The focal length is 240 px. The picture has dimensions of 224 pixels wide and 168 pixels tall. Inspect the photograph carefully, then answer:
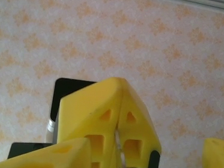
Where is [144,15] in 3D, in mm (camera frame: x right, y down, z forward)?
(104, -217, 721)

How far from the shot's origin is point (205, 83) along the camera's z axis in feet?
2.16

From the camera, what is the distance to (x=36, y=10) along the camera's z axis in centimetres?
77.9

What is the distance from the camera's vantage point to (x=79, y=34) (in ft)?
2.44

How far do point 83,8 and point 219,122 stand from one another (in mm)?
538

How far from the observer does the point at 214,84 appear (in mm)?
655

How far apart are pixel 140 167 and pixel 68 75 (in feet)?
2.06

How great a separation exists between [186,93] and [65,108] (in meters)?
0.59

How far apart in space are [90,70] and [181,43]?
0.946 ft

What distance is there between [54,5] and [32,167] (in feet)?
2.51

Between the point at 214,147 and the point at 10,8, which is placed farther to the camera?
the point at 10,8

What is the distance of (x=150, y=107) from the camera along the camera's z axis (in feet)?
2.21

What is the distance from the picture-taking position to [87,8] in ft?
2.47

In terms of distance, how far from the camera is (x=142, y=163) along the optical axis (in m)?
0.12

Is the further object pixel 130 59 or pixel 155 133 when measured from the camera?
pixel 130 59

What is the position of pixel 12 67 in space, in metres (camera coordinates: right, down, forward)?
(-0.297, -0.054, 0.759)

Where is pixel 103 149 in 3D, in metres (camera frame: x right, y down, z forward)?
(-0.003, 0.029, 0.111)

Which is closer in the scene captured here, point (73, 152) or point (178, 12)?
point (73, 152)

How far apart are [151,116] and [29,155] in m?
0.61

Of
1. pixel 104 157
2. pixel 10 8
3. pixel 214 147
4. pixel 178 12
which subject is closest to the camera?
pixel 214 147

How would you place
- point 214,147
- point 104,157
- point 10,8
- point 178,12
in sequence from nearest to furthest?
point 214,147
point 104,157
point 178,12
point 10,8

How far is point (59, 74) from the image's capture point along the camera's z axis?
0.73 meters

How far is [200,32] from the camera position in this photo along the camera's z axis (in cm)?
68.5
